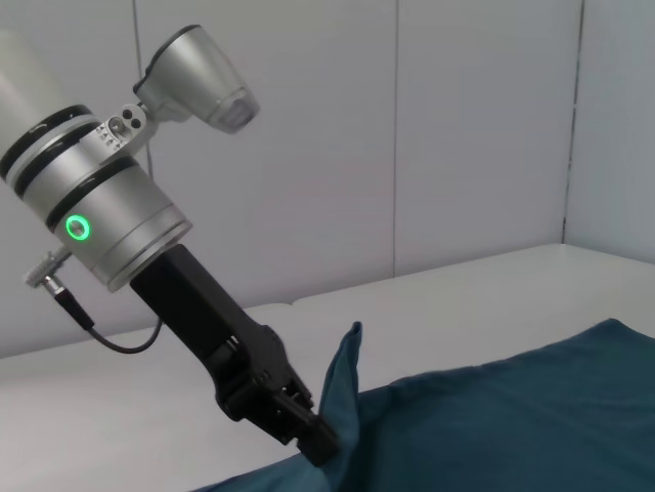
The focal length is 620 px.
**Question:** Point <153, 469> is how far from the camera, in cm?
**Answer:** 51.8

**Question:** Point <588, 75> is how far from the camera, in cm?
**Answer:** 111.6

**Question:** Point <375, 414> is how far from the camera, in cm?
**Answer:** 58.6

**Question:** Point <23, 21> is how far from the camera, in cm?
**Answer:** 69.4

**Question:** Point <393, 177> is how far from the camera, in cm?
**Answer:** 98.6

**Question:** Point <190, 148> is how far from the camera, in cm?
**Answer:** 81.2

